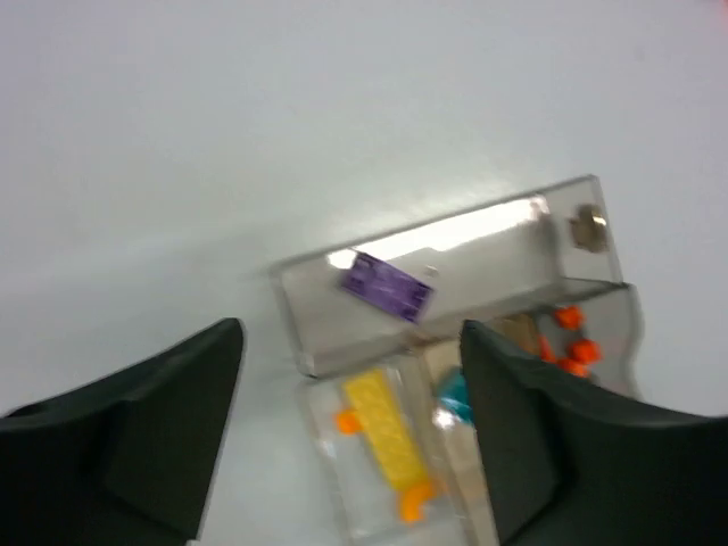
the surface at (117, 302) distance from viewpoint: 0.319 m
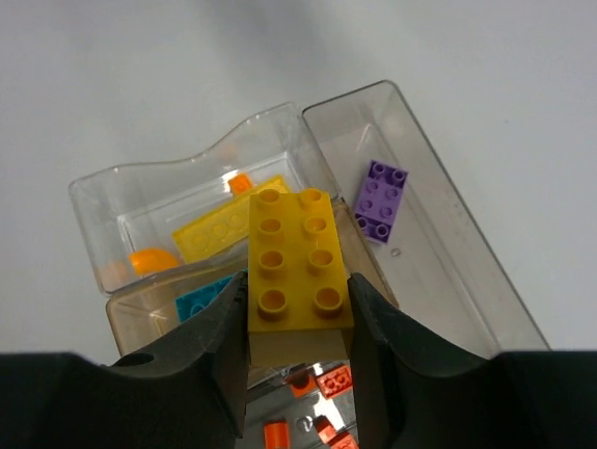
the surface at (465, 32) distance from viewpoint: 0.391 m
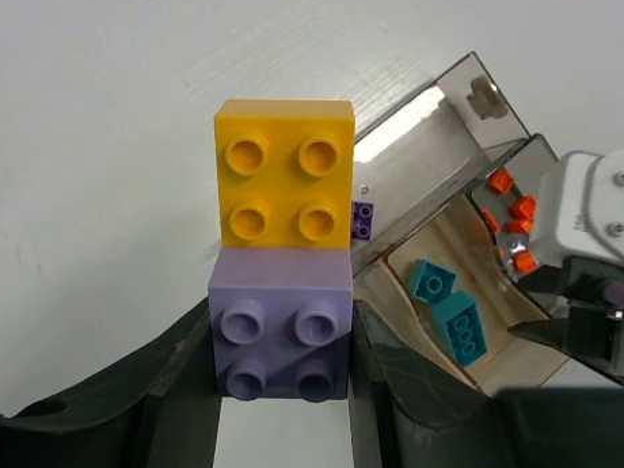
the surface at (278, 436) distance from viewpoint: 0.426 m
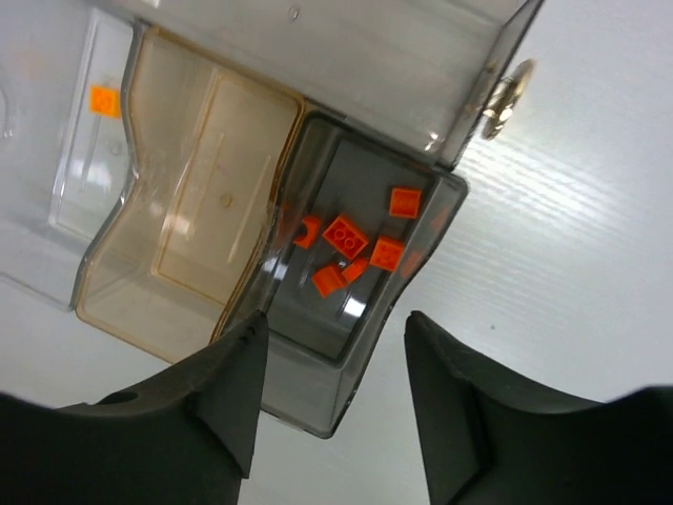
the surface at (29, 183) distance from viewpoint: 0.282 m
